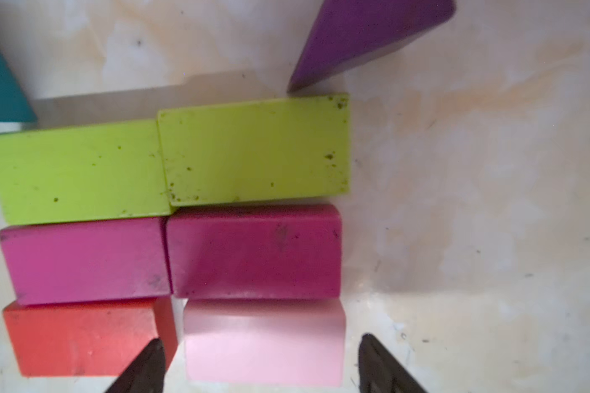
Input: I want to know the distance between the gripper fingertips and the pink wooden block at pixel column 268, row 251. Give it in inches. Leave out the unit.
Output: 1.3
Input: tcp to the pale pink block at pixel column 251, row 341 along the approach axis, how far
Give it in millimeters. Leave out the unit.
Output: 10
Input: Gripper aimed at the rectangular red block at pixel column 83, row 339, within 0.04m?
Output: No.
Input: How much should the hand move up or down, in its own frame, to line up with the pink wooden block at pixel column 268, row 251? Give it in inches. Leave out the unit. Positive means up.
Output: 1.1
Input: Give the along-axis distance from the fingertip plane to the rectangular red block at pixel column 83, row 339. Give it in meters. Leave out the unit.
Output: 0.012
